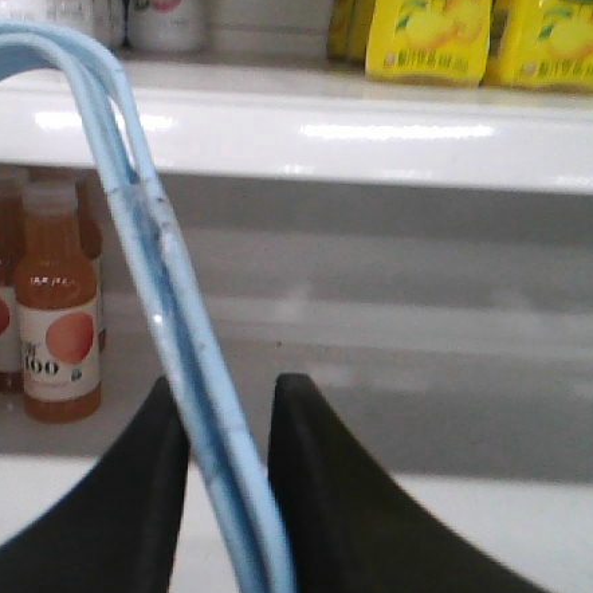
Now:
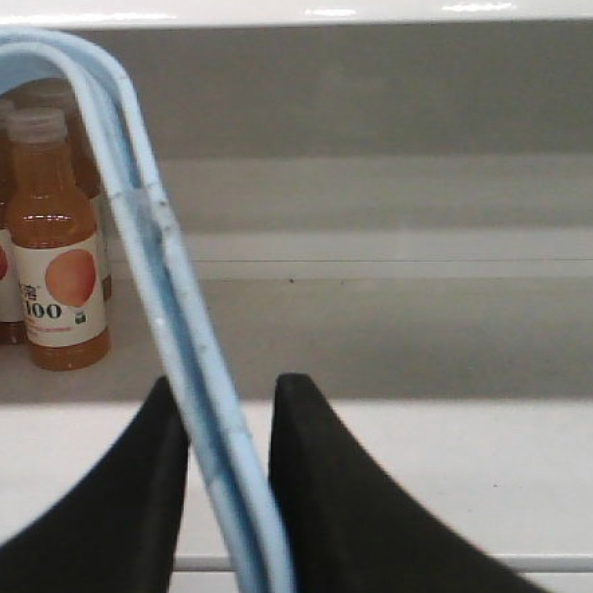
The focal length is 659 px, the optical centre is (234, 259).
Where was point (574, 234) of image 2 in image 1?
[549, 313]
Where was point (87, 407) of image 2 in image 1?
[77, 462]
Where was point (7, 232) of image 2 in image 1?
[12, 290]
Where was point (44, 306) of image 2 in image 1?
[43, 363]
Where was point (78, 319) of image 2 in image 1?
[74, 376]
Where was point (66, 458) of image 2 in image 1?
hidden
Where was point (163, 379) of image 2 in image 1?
on the gripper
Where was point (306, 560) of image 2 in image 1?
on the gripper
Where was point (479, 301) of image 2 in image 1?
[455, 374]
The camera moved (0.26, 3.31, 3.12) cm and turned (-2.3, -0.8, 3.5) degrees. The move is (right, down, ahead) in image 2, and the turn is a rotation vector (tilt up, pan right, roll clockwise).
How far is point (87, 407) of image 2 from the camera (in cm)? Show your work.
Match in image 1: (77, 462)
Lens distortion: small
Without the rotation = (77, 462) rotated by (2.3, 0.8, -3.5) degrees = (100, 442)
Shift in y = 442 - 407 = 35 px
Pixels from centre = 442 - 259 = 183 px
Depth = (focal length * move down - pixels from centre * move ahead) / shift = (659 * 3.31 - 183 * 3.12) / 35 = (2181.29 - 570.96) / 35 = 1610.33 / 35 = 46.0 cm
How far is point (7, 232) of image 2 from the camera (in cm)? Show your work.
Match in image 1: (12, 290)
Lens distortion: small
Without the rotation = (12, 290) rotated by (2.3, 0.8, -3.5) degrees = (24, 277)
Shift in y = 277 - 232 = 45 px
Pixels from centre = 277 - 259 = 18 px
Depth = (focal length * move down - pixels from centre * move ahead) / shift = (659 * 3.31 - 18 * 3.12) / 45 = (2181.29 - 56.16) / 45 = 2125.13 / 45 = 47.2 cm
